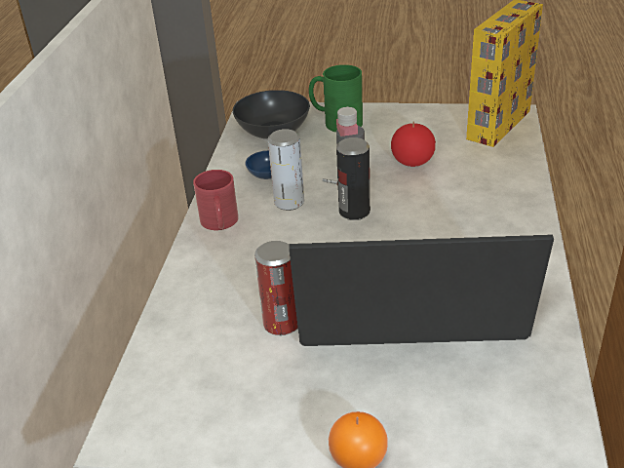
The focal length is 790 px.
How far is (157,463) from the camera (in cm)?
94.7

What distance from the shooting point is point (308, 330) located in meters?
1.06

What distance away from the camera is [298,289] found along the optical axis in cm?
100.2

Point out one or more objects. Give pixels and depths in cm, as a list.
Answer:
- bowl [271,112]: 162.3 cm
- box [502,71]: 140.6 cm
- can [353,178]: 127.2 cm
- mug [339,93]: 151.6 cm

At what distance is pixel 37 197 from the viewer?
1.16 m

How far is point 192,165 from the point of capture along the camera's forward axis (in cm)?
262.8

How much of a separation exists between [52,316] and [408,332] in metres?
0.55

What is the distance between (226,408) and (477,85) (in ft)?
2.54

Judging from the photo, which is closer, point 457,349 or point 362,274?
point 362,274

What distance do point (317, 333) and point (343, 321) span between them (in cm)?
4.5

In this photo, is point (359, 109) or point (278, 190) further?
point (359, 109)

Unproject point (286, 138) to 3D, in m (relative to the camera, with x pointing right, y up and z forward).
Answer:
(-0.042, 0.155, 1.290)

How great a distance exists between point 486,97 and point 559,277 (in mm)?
413

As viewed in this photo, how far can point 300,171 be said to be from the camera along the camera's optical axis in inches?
52.23

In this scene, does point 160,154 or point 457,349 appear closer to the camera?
point 457,349

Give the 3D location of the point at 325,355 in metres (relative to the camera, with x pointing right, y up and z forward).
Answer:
(0.018, -0.165, 1.077)

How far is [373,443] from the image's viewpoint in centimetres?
88.8

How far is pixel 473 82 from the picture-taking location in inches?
56.84
